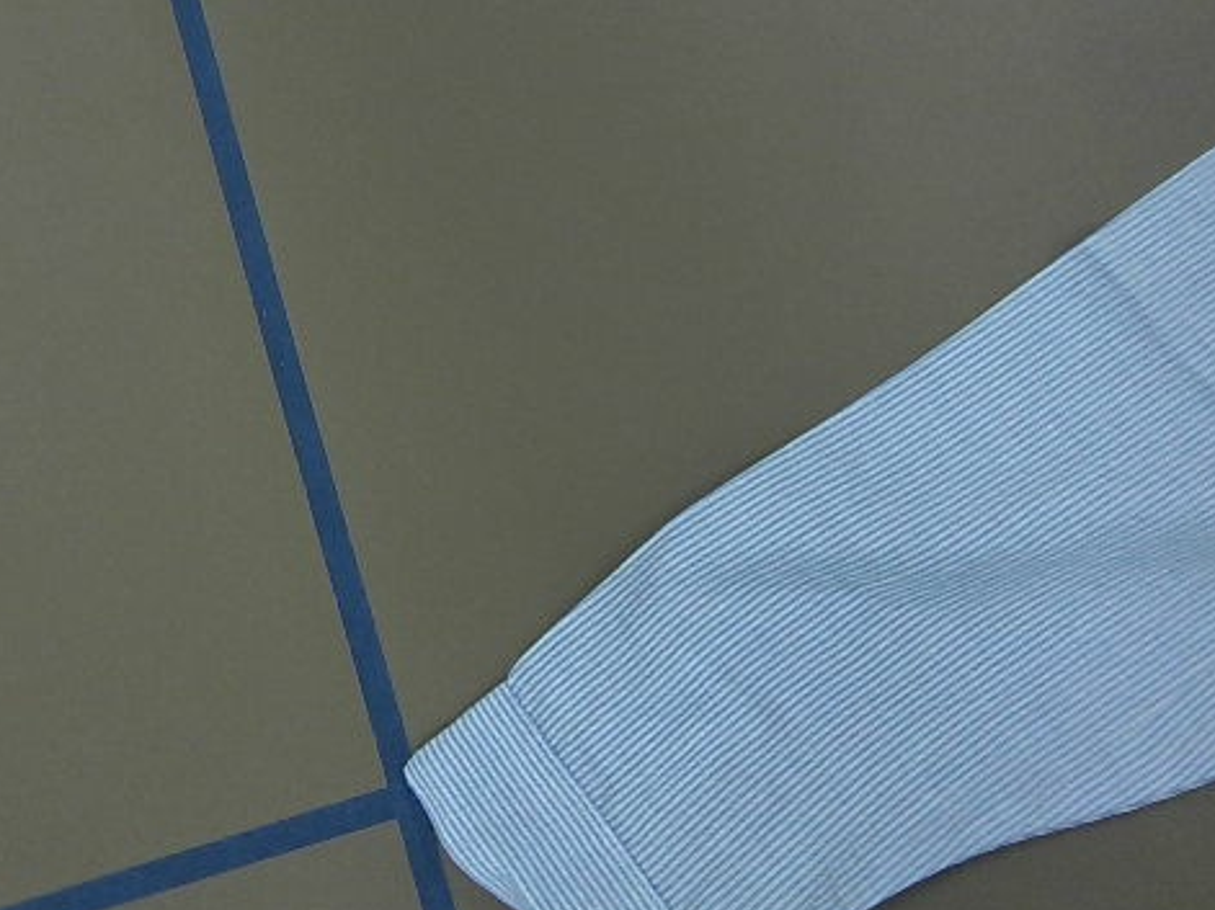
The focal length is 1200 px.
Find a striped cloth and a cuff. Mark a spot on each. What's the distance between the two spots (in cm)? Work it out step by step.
Striped cloth: at (1007, 609), depth ≈ 37.9 cm
Cuff: at (504, 803), depth ≈ 37.3 cm
Difference in the image plane ≈ 17.0 cm
Depth difference = 37.9 - 37.3 = 0.6 cm
Distance = √(difference in the image plane² + depth difference²) = √(17.0² + 0.6²) = 17.0 cm
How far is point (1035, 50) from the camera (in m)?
0.410
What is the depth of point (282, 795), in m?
0.382
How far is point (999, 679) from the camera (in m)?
0.376
